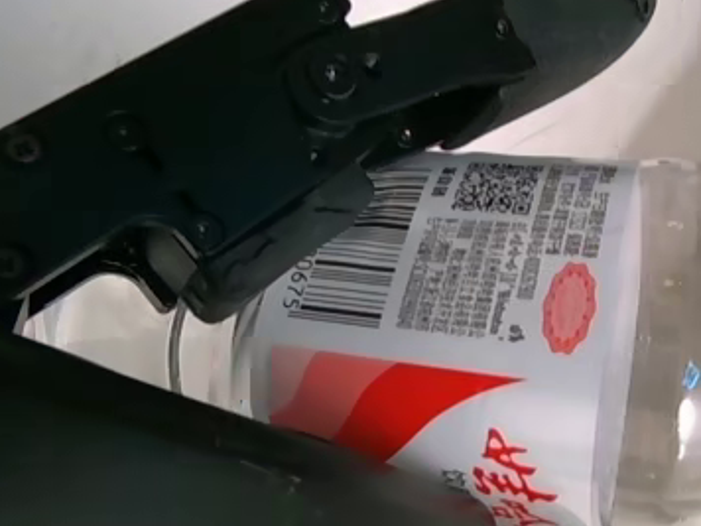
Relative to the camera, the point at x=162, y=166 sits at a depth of 8.0 centimeters.
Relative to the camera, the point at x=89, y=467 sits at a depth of 5.8 centimeters.
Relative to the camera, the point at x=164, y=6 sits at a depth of 22.6 centimeters.
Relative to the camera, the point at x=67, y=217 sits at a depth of 7.7 centimeters.
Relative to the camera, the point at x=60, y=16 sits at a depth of 20.1 centimeters.
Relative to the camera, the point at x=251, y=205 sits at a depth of 8.2 centimeters.
